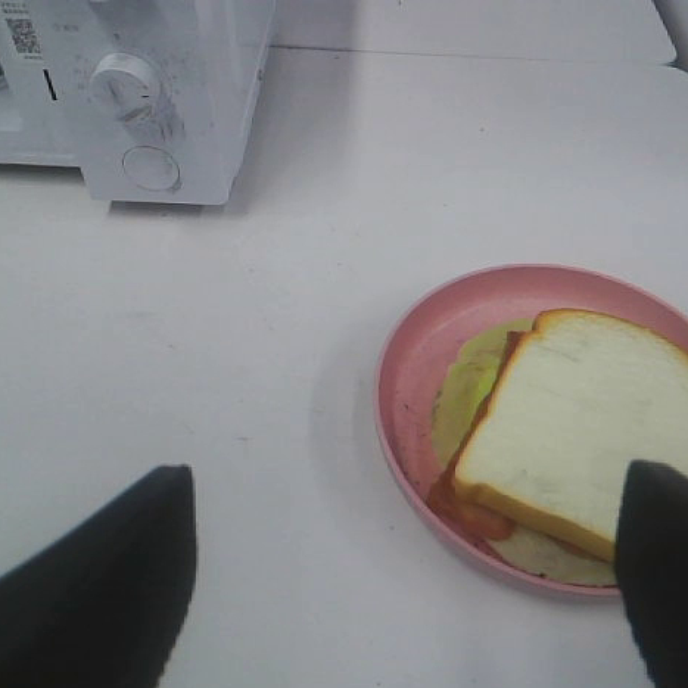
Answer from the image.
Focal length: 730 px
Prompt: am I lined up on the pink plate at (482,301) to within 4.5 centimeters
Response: No

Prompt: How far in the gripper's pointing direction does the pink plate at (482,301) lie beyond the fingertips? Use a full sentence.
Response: In the pointing direction, the distance still to close between the jaws and the pink plate at (482,301) is 33.3 centimeters.

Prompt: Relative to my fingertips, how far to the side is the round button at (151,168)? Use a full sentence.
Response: The left/right gap between the gripper fingers and the round button at (151,168) measures 16.0 centimeters to the left.

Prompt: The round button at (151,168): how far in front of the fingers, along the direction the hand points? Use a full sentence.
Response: Only counting the approach direction, the round button at (151,168) is forward of the fingertip plane by 39.3 centimeters.

